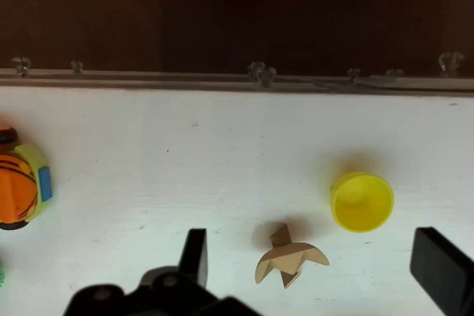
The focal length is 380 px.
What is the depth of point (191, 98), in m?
0.36
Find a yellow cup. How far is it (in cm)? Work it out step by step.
Location: (361, 192)
Edge pixels: (331, 202), (393, 202)
Span in pixels = 393 - 331 = 62 px
Real span ≈ 5.7 cm
Depth = focal length × real span / span in pixels = 380 × 5.7 / 62 = 34.9 cm
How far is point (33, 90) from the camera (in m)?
0.36
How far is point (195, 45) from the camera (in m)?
1.15
